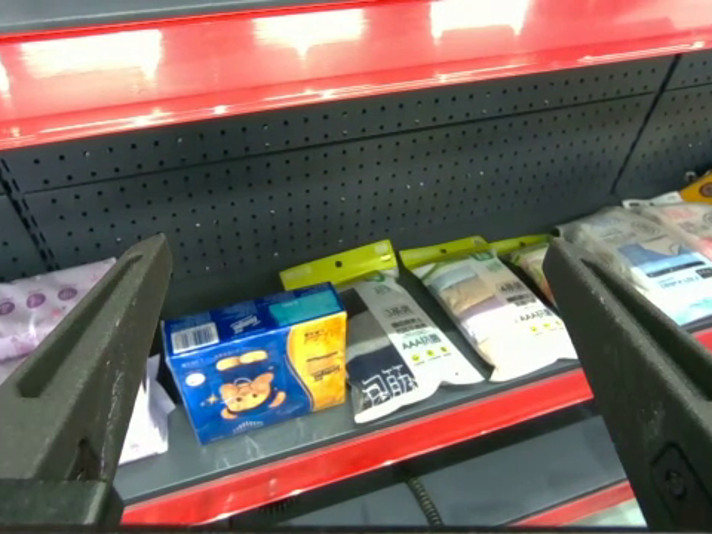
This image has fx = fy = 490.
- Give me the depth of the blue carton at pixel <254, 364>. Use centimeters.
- 43.4 centimeters
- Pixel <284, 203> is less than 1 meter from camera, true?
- Yep
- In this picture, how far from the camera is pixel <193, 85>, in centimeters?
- 20.1 centimeters
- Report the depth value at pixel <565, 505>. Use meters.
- 0.874 meters
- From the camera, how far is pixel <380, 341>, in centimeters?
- 54.9 centimeters
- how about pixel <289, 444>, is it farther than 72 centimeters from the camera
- Nope
